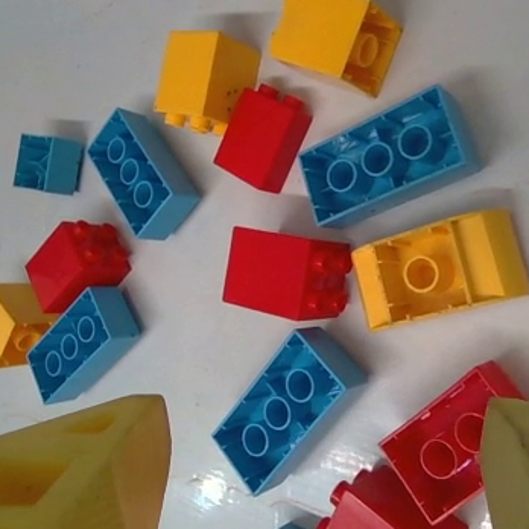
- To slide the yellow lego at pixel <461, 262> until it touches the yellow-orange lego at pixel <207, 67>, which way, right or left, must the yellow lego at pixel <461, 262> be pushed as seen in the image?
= left
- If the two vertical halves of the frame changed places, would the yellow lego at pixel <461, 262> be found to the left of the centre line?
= yes
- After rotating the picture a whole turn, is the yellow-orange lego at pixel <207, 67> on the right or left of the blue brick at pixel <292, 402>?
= left
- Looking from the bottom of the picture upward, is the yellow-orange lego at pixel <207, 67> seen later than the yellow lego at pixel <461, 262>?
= yes
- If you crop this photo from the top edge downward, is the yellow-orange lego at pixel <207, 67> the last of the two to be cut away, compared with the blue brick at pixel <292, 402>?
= no
